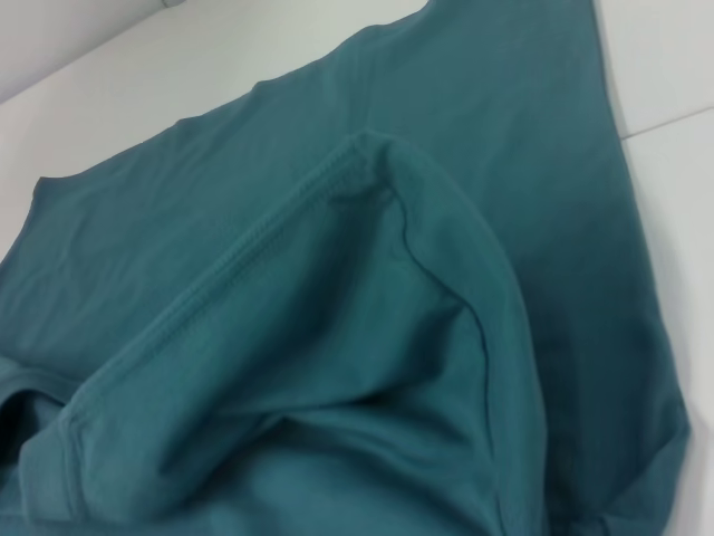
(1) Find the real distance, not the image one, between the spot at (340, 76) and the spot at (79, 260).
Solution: 0.252 m
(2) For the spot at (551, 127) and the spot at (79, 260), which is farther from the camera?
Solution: the spot at (79, 260)
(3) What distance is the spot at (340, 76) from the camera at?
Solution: 0.524 m
